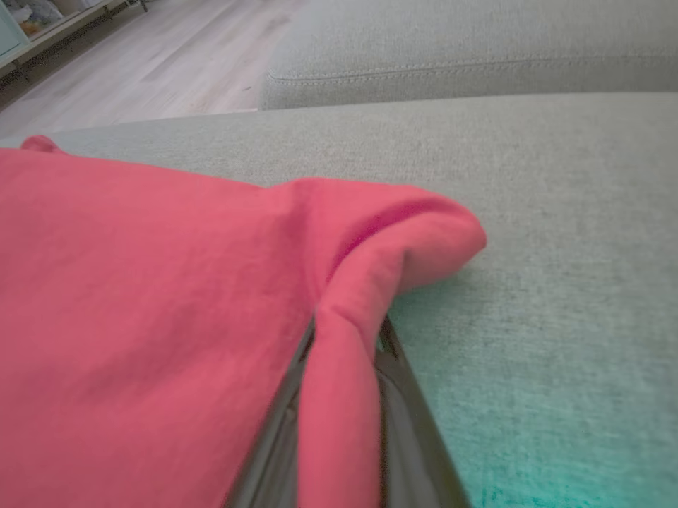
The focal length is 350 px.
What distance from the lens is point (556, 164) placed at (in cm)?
14.9

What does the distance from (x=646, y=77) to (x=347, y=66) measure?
0.878 ft

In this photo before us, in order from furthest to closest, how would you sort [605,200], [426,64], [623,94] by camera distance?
[426,64] → [623,94] → [605,200]

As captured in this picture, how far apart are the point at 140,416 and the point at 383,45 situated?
1.266 feet

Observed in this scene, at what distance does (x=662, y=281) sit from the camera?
0.10 metres

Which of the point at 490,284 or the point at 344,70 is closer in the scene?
the point at 490,284

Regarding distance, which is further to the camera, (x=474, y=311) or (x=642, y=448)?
(x=474, y=311)

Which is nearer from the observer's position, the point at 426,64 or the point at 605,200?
the point at 605,200

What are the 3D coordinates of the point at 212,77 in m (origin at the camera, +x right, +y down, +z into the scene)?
(-0.472, -0.662, 1.362)

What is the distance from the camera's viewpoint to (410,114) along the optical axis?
0.21 meters

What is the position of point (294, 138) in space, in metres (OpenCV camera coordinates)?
(-0.026, -0.067, 0.211)

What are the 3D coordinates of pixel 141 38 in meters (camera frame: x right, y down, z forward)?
(-1.063, -1.162, 1.951)

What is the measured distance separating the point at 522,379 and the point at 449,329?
23mm

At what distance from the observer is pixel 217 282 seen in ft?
0.33

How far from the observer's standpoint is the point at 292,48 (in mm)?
407

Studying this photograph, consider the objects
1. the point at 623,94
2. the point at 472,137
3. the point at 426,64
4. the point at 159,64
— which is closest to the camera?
the point at 472,137

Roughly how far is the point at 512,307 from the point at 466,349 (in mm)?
20

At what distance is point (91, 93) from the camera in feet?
4.98

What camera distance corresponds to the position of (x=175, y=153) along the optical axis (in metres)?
0.22

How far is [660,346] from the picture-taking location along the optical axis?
87 millimetres

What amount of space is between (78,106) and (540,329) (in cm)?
185.9

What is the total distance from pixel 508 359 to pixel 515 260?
0.04 m

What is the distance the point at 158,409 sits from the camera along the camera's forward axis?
0.264 feet
